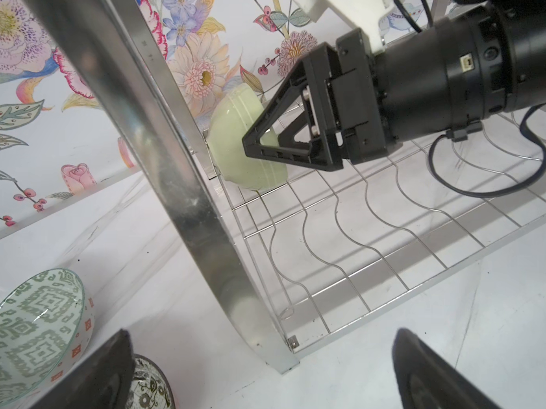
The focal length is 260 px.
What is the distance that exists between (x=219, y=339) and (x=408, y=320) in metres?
0.185

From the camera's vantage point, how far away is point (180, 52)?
0.411m

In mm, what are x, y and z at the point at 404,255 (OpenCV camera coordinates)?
(138, 50, 289)

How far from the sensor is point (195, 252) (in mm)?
123

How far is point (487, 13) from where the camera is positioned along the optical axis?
135 mm

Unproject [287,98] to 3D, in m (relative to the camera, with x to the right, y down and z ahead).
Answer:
(0.009, -0.066, 0.174)

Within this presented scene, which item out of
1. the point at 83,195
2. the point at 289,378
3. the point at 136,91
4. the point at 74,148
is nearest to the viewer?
the point at 136,91

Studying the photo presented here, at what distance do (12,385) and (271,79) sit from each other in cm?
52.9

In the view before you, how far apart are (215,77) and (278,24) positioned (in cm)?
13.8

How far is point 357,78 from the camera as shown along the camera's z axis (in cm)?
14.9

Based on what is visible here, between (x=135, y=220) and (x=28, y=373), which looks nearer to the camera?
(x=28, y=373)

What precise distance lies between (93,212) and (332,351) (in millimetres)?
397

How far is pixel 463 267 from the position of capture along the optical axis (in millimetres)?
272

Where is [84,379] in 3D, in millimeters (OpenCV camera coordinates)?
(-51, 44, 71)

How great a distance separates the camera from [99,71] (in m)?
0.085

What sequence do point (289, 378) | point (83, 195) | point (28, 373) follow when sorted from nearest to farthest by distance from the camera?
point (289, 378), point (28, 373), point (83, 195)

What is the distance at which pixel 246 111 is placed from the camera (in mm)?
253

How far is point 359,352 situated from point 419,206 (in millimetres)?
167

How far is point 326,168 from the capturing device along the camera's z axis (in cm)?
17.1

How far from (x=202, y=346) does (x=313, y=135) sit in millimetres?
228

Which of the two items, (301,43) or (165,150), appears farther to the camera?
(301,43)

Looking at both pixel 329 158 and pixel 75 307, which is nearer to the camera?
pixel 329 158

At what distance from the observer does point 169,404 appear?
0.235 metres
